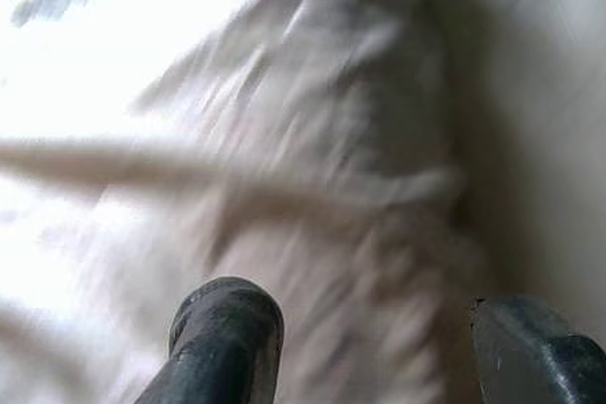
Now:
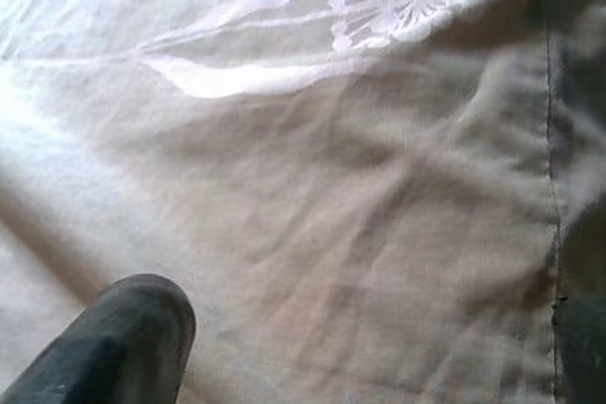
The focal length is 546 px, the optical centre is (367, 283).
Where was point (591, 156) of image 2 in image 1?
[385, 24]
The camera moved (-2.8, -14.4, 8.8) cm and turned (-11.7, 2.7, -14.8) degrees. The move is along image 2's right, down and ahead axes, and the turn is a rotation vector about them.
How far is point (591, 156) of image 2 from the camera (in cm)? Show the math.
Same point in image 1: (385, 24)
Lens distortion: small
Corrected for the turn = (385, 24) rotated by (11.7, -2.7, 14.8) degrees = (450, -115)
Shift in y = -115 - 156 = -271 px
Pixels from centre = -115 - 283 = -398 px
Depth = (focal length * move down - pixels from centre * move ahead) / shift = (546 * (-14.4) - (-398) * 8.8) / (-271) = (-7862.4 - (-3502.4)) / (-271) = -4360 / (-271) = 16.1 cm
